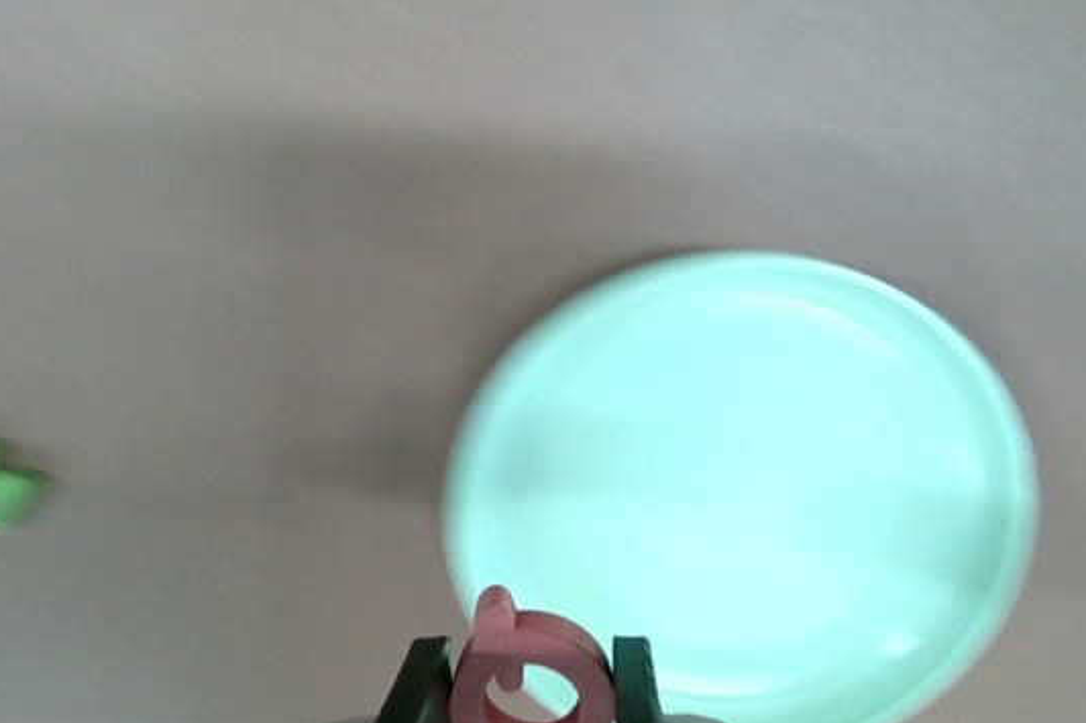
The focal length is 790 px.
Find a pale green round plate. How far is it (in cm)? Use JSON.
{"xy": [746, 461], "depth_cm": 28.9}
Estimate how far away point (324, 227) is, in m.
0.271
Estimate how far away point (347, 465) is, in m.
0.299
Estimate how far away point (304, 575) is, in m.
0.315
